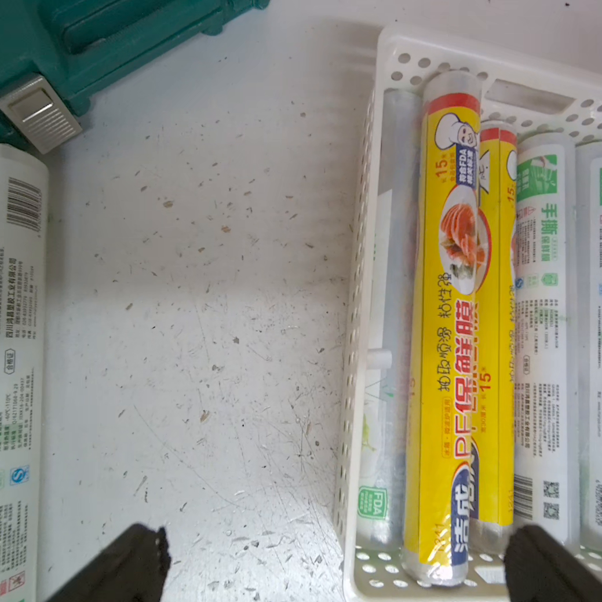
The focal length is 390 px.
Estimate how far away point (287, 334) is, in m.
0.30
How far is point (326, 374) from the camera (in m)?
0.30
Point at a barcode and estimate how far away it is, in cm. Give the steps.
Position in the image: (22, 204)
Edge pixels: (22, 226), (26, 183)
Apparent size = √((26 - 22)² + (226 - 183)²) = 43 px
Actual size ≈ 2.6 cm
Distance from the camera = focal length · actual size / apparent size = 390 · 2.6 / 43 = 23.6 cm
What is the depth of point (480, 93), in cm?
28.0
